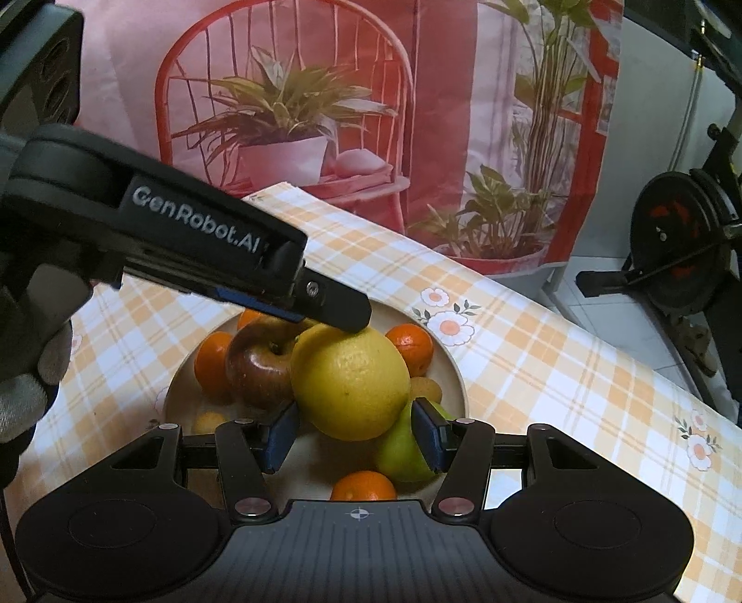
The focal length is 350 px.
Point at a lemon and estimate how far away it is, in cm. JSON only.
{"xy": [348, 380], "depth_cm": 12.7}
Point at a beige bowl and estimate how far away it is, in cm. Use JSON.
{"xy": [318, 459], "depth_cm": 20.2}
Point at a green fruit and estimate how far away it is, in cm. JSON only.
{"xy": [400, 459], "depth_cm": 16.2}
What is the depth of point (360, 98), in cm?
46.0
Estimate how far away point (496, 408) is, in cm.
22.7
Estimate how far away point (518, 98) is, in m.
0.490
